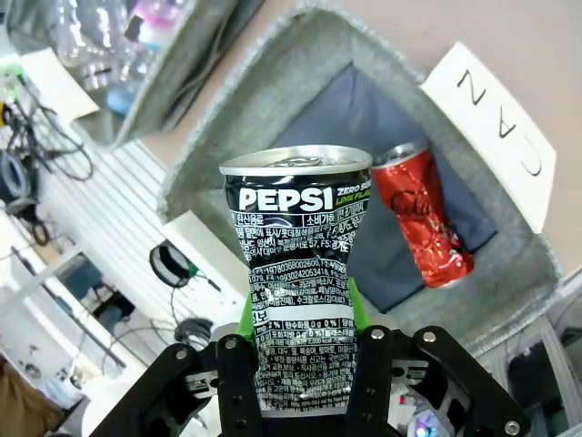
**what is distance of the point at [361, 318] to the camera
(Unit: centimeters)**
12.7 centimeters.

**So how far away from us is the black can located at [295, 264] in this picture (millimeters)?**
125 millimeters, roughly.

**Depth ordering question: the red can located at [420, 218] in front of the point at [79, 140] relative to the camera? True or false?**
True

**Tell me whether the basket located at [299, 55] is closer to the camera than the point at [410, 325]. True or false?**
True

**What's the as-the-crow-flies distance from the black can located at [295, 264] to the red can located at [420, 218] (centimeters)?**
The distance is about 17.1 centimeters.

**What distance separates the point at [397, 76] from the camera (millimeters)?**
Approximately 243 millimeters.

